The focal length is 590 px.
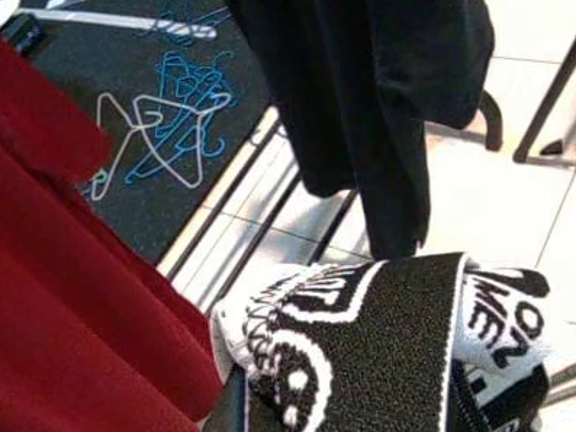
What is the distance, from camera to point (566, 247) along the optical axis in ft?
3.287

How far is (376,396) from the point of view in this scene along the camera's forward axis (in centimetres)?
6.9

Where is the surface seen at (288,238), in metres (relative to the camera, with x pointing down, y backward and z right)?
(0.045, -1.153, -0.001)

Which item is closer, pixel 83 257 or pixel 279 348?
pixel 279 348

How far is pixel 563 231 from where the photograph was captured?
1020mm

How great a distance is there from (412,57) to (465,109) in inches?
2.69

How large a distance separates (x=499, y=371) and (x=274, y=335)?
0.038 m

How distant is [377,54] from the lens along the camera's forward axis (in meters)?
0.507

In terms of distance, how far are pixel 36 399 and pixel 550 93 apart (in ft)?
2.978

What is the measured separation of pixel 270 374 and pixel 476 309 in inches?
1.29

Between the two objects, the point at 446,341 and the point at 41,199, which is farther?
the point at 41,199

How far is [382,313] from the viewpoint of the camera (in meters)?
0.080

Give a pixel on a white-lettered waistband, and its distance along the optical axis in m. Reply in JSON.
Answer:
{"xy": [372, 376], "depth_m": 0.072}

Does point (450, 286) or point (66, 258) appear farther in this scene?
point (66, 258)

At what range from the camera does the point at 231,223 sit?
120.8 centimetres

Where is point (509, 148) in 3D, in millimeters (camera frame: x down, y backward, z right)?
(-127, -1159, 424)

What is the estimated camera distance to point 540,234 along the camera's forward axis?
3.368ft

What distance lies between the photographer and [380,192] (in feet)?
2.175
